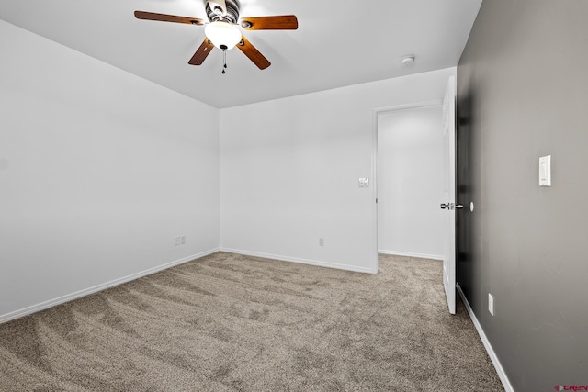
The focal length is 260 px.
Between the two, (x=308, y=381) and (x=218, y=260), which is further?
(x=218, y=260)

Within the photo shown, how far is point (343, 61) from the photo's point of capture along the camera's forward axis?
111 inches

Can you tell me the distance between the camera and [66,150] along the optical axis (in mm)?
2570

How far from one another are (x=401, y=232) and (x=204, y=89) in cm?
372

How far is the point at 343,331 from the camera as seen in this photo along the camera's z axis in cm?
201

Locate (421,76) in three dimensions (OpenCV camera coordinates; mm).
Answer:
(1525, -1432, 3104)

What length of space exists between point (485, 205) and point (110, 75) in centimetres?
385

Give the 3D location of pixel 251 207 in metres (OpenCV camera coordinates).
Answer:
(-0.70, 0.18, 4.27)

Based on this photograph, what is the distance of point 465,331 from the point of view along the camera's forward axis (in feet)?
6.44

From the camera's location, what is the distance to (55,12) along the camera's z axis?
2.05 m

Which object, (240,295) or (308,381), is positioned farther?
(240,295)

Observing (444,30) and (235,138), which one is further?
(235,138)

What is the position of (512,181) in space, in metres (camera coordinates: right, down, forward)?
(1.15, -0.08, 1.37)

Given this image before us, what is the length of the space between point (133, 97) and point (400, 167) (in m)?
3.91

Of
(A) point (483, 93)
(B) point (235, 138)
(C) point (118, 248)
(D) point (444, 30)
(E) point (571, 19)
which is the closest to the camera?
(E) point (571, 19)

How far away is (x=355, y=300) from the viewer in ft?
8.44

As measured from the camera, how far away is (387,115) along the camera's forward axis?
4238 millimetres

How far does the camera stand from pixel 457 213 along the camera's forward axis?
2.81m

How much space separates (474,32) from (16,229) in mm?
4211

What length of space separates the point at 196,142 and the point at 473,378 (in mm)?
4097

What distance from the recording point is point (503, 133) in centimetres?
149

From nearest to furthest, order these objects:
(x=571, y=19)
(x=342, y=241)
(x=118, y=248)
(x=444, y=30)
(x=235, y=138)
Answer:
(x=571, y=19) < (x=444, y=30) < (x=118, y=248) < (x=342, y=241) < (x=235, y=138)

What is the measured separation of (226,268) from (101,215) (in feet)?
5.26
